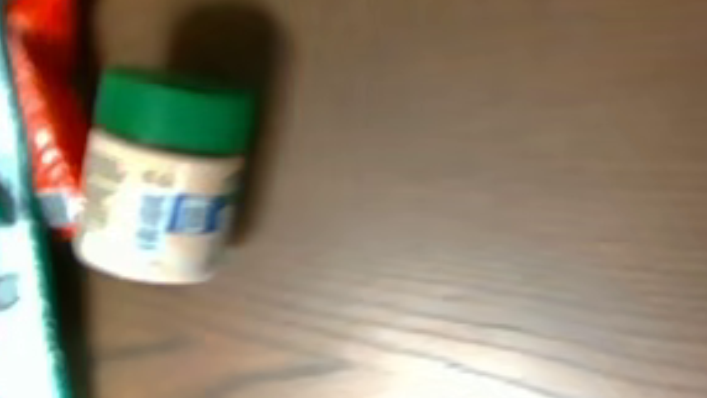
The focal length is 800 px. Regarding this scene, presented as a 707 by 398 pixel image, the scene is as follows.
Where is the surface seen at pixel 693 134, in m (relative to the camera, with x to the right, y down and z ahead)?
(0.127, -0.024, 0.314)

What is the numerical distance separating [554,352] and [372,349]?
8.0cm

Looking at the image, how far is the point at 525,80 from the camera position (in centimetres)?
33.2

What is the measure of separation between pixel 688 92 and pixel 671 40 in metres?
0.02

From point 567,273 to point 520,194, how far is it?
0.04m

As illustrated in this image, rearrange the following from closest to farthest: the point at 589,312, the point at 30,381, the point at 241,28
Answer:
the point at 589,312
the point at 241,28
the point at 30,381

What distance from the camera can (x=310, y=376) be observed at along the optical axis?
382 millimetres

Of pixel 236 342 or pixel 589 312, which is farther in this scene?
pixel 236 342

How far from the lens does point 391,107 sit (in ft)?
1.15

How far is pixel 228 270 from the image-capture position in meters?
0.39

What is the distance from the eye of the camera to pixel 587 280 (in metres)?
0.33

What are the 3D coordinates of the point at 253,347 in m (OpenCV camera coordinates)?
(-0.050, 0.073, 0.391)

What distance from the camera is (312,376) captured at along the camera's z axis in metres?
0.38

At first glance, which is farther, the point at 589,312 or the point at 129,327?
the point at 129,327

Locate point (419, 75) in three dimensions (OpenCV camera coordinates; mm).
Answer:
(27, -52, 345)

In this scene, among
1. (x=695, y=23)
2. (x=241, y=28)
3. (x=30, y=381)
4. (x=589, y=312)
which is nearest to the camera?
(x=695, y=23)

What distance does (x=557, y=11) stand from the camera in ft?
1.06

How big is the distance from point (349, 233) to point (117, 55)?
148 mm

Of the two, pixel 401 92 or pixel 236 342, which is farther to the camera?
pixel 236 342

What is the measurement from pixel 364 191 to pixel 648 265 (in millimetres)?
120

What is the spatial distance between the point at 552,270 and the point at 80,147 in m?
0.22

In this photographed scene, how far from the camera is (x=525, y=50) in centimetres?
33.0

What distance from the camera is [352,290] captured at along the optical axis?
369mm
